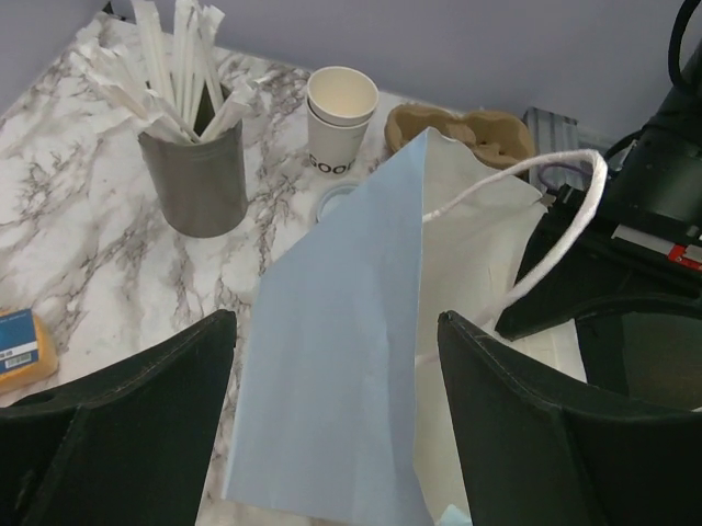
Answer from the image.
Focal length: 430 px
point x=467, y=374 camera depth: 11.4 cm
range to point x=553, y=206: 25.7 cm
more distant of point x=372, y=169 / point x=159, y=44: Point x=372, y=169
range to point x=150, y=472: 8.9 cm
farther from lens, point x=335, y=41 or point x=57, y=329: Point x=335, y=41
